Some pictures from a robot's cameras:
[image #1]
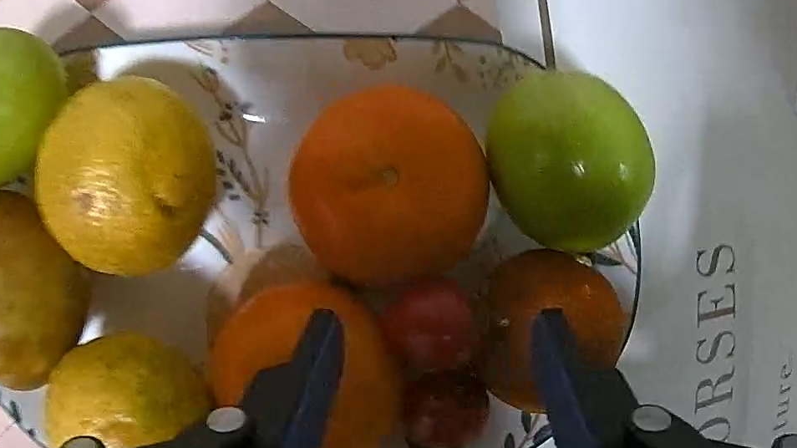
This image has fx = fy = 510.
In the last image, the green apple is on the right.
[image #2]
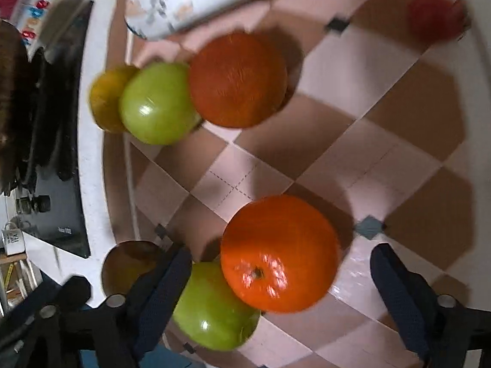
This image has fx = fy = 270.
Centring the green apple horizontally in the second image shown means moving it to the right.
